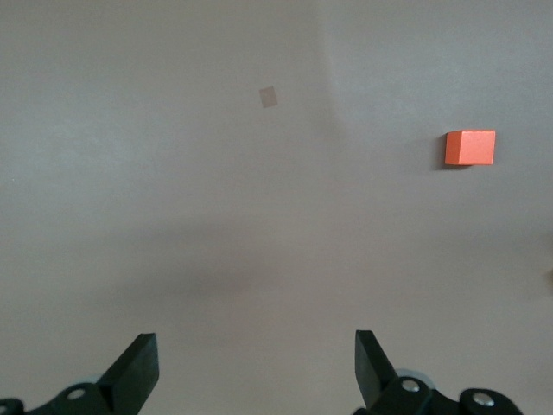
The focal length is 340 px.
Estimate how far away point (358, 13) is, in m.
0.497
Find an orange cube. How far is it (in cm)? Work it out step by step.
Location: (469, 147)
Edge pixels: (470, 130), (470, 164)
Apparent size = 164 - 130 = 34 px
Real size ~ 4.9 cm
Distance from the camera = focal length * real size / apparent size = 340 * 4.9 / 34 = 49.0 cm
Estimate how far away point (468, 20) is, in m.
0.491
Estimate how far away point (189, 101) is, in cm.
53.2
